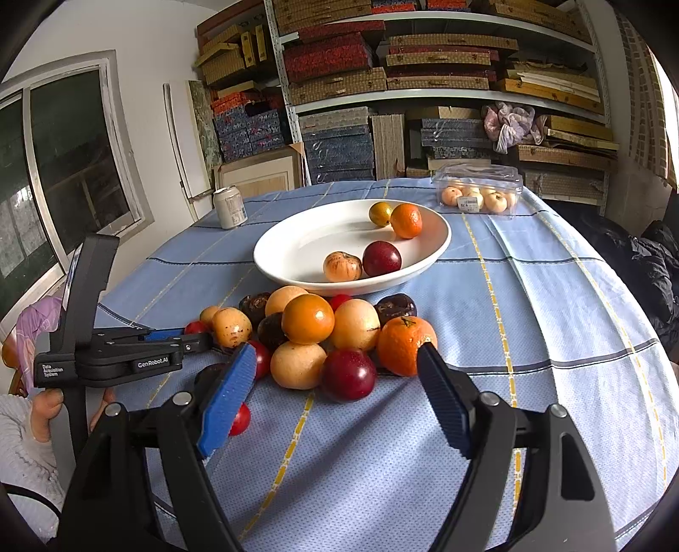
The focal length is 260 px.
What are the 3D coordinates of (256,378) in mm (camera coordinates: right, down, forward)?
(-66, 83, 201)

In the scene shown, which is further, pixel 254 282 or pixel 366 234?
pixel 366 234

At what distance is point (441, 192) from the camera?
45.9 centimetres

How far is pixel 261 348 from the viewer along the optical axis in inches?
8.09

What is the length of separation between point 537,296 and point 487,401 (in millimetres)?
227

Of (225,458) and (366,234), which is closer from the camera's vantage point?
(225,458)

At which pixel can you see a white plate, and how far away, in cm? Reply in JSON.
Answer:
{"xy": [297, 251], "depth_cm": 37.8}

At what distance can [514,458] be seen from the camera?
10.8cm

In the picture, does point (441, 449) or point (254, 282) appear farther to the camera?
point (254, 282)

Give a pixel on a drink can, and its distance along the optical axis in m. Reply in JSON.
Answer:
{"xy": [229, 207], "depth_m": 0.524}

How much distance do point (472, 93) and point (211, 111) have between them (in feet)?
5.366

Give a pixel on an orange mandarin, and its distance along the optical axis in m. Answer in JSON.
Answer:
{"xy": [406, 220], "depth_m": 0.327}

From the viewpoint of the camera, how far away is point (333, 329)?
8.00 inches

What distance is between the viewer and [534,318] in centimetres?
19.6

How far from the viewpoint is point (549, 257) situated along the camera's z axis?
0.872ft

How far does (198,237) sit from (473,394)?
60.4 centimetres

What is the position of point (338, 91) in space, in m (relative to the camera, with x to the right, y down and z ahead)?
(0.015, -0.978, 1.102)

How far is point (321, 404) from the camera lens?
18.0 centimetres

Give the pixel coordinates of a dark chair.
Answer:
[637, 263]

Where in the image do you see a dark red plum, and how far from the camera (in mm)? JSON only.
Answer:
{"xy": [381, 258], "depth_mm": 260}

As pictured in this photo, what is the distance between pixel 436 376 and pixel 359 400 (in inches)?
3.74

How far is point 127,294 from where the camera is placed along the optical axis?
1.215 ft
